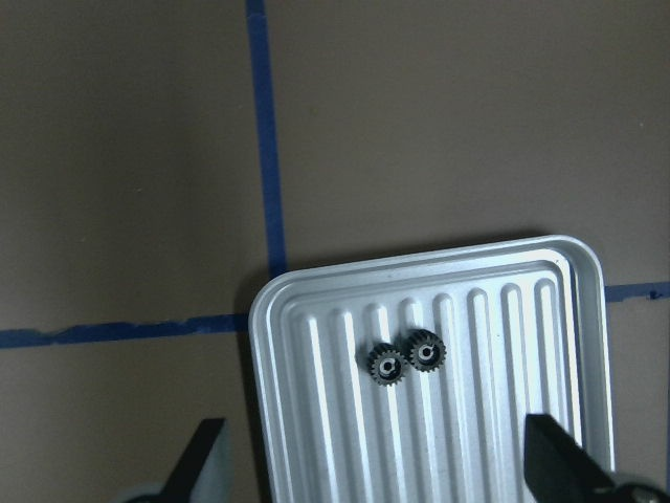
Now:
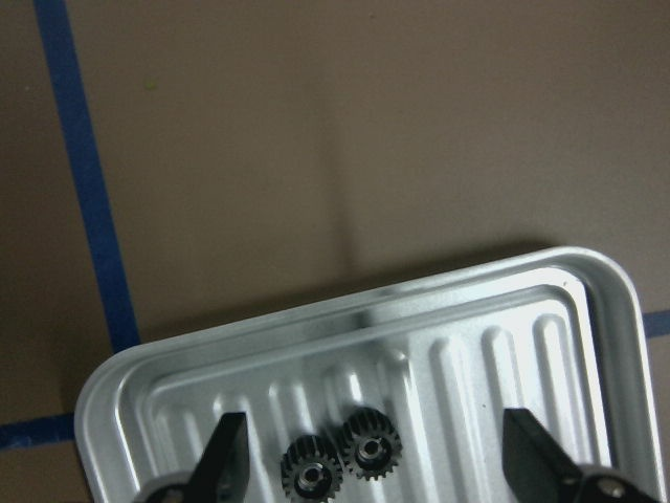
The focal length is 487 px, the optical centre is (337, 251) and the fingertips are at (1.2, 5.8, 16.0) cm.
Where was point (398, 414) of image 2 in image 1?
[443, 335]
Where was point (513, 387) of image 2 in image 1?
[518, 325]
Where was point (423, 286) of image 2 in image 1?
[468, 252]
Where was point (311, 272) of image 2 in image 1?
[397, 236]
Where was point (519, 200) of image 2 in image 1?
[533, 203]
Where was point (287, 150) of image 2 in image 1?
[391, 159]
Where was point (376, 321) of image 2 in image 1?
[436, 272]
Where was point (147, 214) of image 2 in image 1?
[302, 191]
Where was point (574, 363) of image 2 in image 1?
[558, 314]
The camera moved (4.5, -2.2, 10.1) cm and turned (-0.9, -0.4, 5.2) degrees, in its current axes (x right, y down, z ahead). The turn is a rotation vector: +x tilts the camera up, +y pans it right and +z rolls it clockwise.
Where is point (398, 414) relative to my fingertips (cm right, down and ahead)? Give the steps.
Match in image 1: (443, 335)
Lens distortion: small
Without the rotation = (443, 335) rotated by (0.9, 0.4, -5.2) degrees = (453, 317)
Parallax in y = 317 - 414 = -97 px
Pixels from centre = 317 - 251 = 66 px
Depth = (focal length * move down - pixels from centre * move ahead) / parallax = (487 * (-2.2) - 66 * 10.1) / (-97) = (-1071.4 - 666.6) / (-97) = -1738 / (-97) = 17.9 cm
Right of the camera = (x - centre x) * depth / focal length = (398 - 337) * 17.9 / 487 = 2.2 cm
Down from the camera = (y - centre y) * depth / focal length = (414 - 251) * 17.9 / 487 = 6.0 cm
Offset = (right, down, depth) - fingertips = (2.2, 6.0, 17.9) - (1.2, 5.8, 16.0) = (1.0, 0.2, 1.9) cm
Between the fingers? no
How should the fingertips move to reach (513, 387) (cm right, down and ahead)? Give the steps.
Match in image 1: (518, 325)
Lens distortion: small
Without the rotation = (518, 325) rotated by (0.9, 0.4, -5.2) degrees = (527, 301)
Parallax in y = 301 - 387 = -86 px
Pixels from centre = 301 - 251 = 50 px
Depth = (focal length * move down - pixels from centre * move ahead) / parallax = (487 * (-2.2) - 50 * 10.1) / (-86) = (-1071.4 - 505) / (-86) = -1576.4 / (-86) = 18.3 cm
Right of the camera = (x - centre x) * depth / focal length = (513 - 337) * 18.3 / 487 = 6.6 cm
Down from the camera = (y - centre y) * depth / focal length = (387 - 251) * 18.3 / 487 = 5.1 cm
Offset = (right, down, depth) - fingertips = (6.6, 5.1, 18.3) - (1.2, 5.8, 16.0) = (5.4, -0.7, 2.3) cm
Between the fingers? no
